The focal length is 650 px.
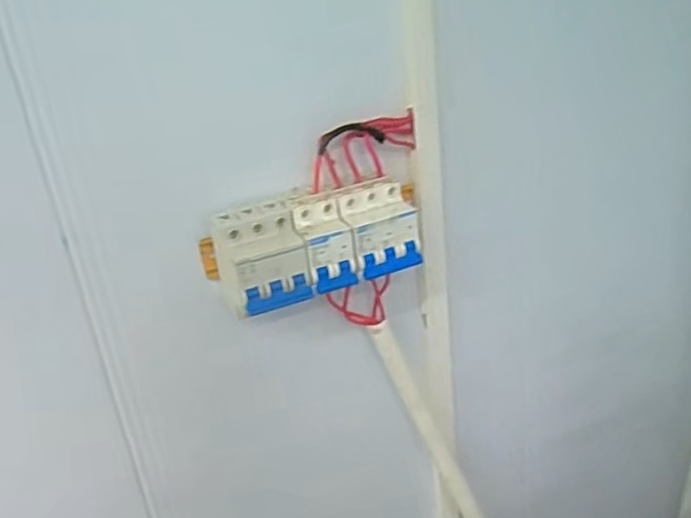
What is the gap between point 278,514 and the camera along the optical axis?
0.621m

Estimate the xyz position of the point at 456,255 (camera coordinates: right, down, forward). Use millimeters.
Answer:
(125, -4, 739)

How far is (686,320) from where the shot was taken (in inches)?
29.54

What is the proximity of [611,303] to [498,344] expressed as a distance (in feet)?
0.452

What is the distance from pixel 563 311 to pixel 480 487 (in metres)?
0.222

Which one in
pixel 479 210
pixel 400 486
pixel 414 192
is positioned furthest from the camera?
pixel 479 210

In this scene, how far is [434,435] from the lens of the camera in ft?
2.034

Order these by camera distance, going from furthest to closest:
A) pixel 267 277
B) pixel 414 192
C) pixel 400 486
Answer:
pixel 400 486 > pixel 414 192 > pixel 267 277

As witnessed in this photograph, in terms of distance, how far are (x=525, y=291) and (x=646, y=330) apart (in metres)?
0.145

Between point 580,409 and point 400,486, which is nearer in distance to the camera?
point 400,486

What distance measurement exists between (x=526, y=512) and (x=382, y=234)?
18.94 inches

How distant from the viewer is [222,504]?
589 mm

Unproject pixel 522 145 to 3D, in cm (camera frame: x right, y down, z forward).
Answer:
(19.9, -12.8, 73.7)

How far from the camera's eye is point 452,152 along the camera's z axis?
72.2cm

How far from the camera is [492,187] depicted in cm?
74.3

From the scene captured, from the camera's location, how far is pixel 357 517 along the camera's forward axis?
65.9 cm

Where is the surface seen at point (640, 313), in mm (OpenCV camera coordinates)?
(337, 62, 753)

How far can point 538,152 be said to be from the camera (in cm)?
73.9

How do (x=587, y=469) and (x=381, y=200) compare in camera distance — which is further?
(x=587, y=469)

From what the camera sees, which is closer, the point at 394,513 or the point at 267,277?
the point at 267,277

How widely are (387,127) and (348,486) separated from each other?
351 mm

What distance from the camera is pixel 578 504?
0.820 metres

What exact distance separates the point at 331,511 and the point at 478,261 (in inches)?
12.33
